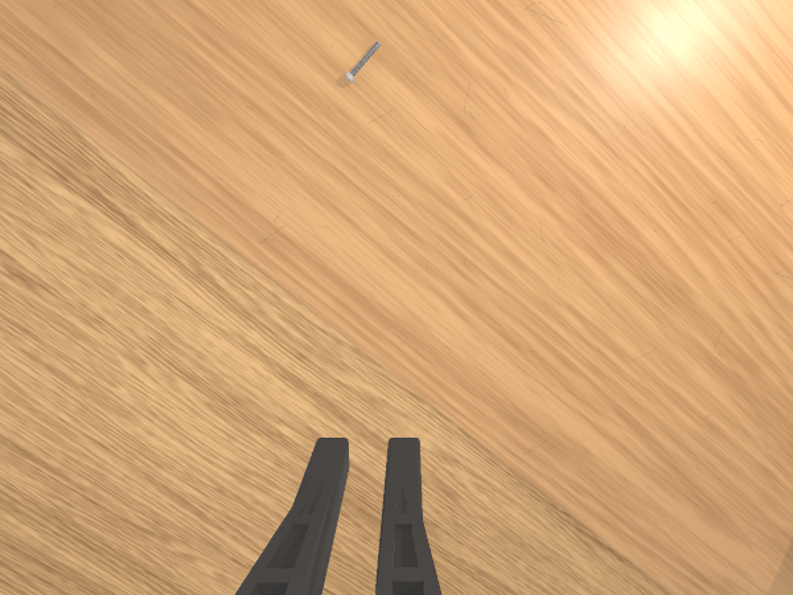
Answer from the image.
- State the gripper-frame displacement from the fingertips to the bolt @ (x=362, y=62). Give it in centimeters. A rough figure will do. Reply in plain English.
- The bolt @ (x=362, y=62) is 2 centimeters left, 15 centimeters up and 20 centimeters forward.
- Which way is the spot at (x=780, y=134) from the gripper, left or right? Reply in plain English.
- It's right for the spot at (x=780, y=134).
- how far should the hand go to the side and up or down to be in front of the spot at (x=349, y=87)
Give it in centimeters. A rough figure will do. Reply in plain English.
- Shift 3 centimeters left and 13 centimeters up.
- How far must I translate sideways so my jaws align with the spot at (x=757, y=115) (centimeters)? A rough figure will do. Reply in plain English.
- About 26 centimeters right.
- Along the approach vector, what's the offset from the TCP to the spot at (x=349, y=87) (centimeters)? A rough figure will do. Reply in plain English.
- 21 centimeters ahead.
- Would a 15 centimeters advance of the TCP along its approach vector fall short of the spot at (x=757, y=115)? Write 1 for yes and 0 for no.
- 1
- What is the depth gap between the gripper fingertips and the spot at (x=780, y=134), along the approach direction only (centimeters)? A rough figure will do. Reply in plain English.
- Approximately 21 centimeters.
